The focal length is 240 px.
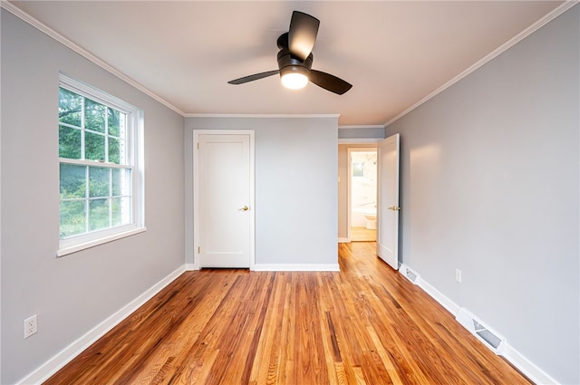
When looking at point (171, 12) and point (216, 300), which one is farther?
point (216, 300)

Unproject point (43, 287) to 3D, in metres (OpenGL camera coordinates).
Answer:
(-1.64, -0.63, -1.60)

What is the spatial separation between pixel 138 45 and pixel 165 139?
140 cm

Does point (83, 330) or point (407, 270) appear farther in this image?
point (407, 270)

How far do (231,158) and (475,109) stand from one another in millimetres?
2918

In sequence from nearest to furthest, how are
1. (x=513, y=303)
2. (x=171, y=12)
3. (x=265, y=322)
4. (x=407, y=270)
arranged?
(x=171, y=12) → (x=513, y=303) → (x=265, y=322) → (x=407, y=270)

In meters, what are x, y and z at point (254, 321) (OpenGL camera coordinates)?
(-0.34, -1.22, -2.29)

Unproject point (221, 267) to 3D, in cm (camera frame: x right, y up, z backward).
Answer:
(-104, -114, -367)

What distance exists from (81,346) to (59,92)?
1.92 meters

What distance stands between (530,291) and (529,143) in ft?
3.31

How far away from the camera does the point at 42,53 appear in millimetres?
1604

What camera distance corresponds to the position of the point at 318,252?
3605 mm

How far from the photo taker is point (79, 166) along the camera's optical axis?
6.41ft

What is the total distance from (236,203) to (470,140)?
2.91m

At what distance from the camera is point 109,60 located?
79.9 inches

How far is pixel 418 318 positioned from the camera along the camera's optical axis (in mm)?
2324

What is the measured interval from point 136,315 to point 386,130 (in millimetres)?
4341

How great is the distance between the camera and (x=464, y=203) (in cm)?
229

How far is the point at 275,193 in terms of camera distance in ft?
11.8

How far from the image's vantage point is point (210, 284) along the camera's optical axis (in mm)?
3111

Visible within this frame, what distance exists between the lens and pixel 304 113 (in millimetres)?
3486

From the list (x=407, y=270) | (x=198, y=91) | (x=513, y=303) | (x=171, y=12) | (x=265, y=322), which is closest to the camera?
(x=171, y=12)
